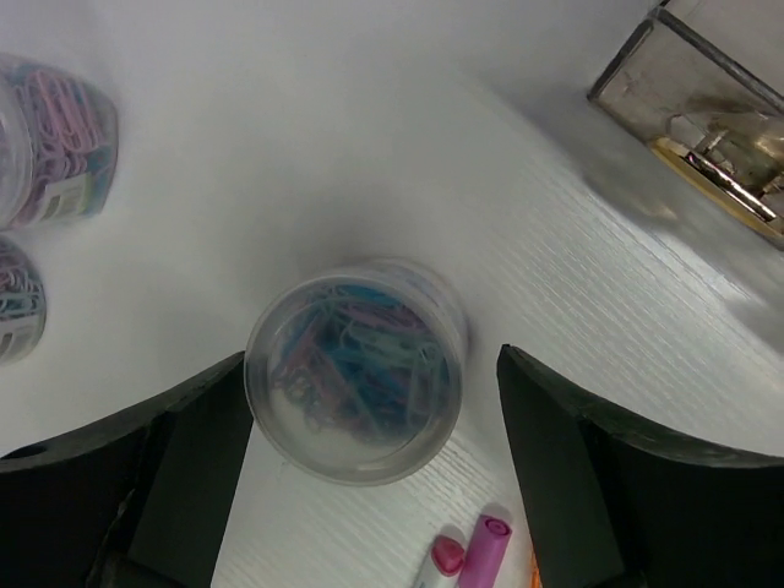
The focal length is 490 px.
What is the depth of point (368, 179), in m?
0.17
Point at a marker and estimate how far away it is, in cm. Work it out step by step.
Position in the image: (488, 544)
Edge pixels: (468, 549), (501, 560)
Size in pixels = √((501 − 468)² + (560 − 549)²) = 35 px
Actual size ≈ 1.2 cm
Depth = focal length × actual size ÷ size in pixels = 490 × 1.2 ÷ 35 = 16.8 cm
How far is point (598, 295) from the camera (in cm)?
16.1
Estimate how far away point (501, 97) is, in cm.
15.6
